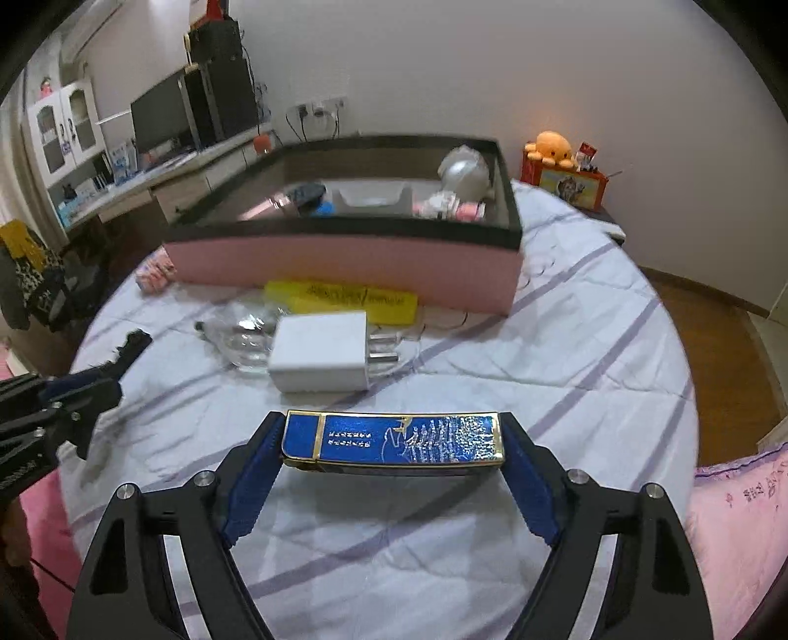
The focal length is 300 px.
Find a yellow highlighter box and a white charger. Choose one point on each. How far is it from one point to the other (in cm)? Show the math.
Yellow highlighter box: at (345, 298), depth ≈ 17.7 cm
White charger: at (320, 357), depth ≈ 13.7 cm
Difference in the image plane ≈ 3.3 cm
Depth difference = 17.7 − 13.7 = 4.0 cm
Total distance = √(difference in the image plane² + depth difference²) = √(3.3² + 4.0²) = 5.2 cm
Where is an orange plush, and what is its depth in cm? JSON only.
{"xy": [549, 145], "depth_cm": 79.6}
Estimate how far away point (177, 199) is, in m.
0.820
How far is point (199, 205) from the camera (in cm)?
22.7
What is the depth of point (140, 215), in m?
1.439
